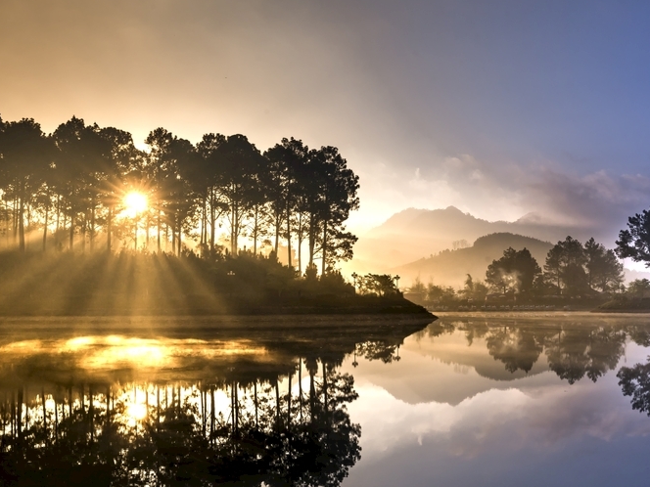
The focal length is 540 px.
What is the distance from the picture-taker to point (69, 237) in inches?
2873

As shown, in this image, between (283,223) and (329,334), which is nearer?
(329,334)

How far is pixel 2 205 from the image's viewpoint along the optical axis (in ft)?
234

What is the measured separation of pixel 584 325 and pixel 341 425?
4766cm

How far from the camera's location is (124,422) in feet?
44.4

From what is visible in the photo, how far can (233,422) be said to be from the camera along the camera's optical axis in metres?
13.6

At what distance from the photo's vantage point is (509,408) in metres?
15.7

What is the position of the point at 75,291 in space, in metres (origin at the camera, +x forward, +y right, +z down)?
(49.07, -22.31, 4.39)

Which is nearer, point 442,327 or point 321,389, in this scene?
point 321,389

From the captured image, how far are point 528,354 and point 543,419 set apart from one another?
50.5 feet

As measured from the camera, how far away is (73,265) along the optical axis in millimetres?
55609

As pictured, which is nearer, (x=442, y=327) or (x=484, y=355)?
(x=484, y=355)

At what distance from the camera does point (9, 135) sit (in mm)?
63536

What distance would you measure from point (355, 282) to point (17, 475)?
53883 millimetres

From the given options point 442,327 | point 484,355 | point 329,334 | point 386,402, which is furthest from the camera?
point 442,327

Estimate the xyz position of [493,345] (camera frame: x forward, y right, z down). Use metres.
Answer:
(33.75, 10.75, 6.51)

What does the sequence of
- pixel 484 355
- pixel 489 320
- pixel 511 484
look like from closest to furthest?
pixel 511 484 < pixel 484 355 < pixel 489 320

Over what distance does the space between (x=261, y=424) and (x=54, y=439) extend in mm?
4669

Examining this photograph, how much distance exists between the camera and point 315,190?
230ft

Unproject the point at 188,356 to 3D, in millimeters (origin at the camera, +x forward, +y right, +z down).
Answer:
(25919, -6515, 5434)

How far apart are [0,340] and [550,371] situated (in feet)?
98.5

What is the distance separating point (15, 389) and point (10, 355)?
9.35 m

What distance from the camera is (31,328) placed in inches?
1564
